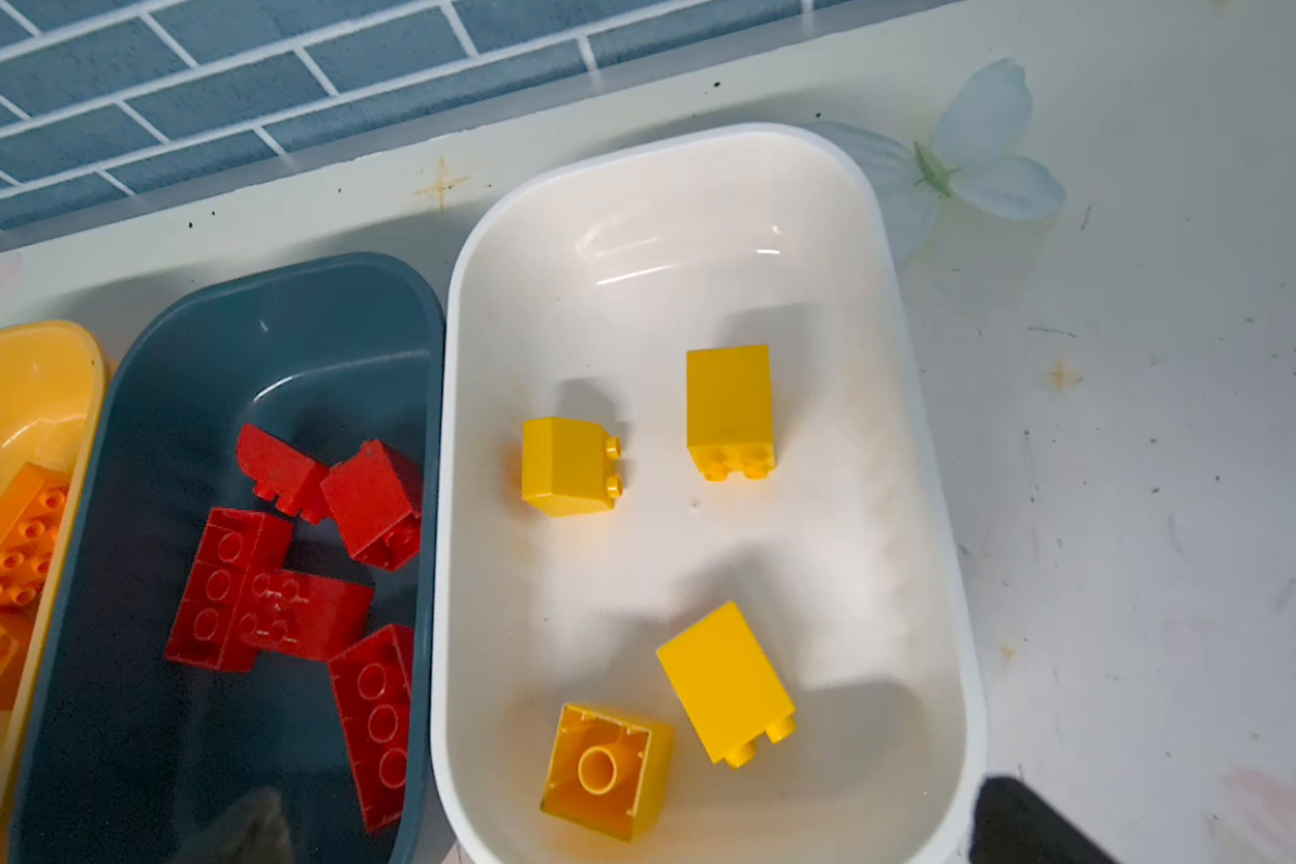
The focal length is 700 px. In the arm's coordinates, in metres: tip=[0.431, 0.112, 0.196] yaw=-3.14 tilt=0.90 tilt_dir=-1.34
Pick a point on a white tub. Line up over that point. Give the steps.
White tub: at (685, 277)
Spot straight below the gripper: (743, 768)
Offset right in the picture ≈ -0.014 m
Offset up in the picture ≈ 0.191 m
Picture right, in the arm's axes = (cos(yaw), sin(yaw)) = (cos(-3.14), sin(-3.14)) = (-1.000, -0.002)
Picture up, in the arm's axes = (-sin(yaw), cos(yaw)) = (0.002, -1.000)
Move = offset right × picture right + offset up × picture up = -0.014 × (-1.000, -0.002) + 0.191 × (0.002, -1.000) = (0.014, -0.191) m
Goal = tip + move = (0.431, 0.112) + (0.014, -0.191) = (0.445, -0.079) m
Distance to move = √(0.014² + (-0.191)²) = 0.192 m
Lined up before the move (within 0.02 m)? 0.192 ≥ 0.02, so no
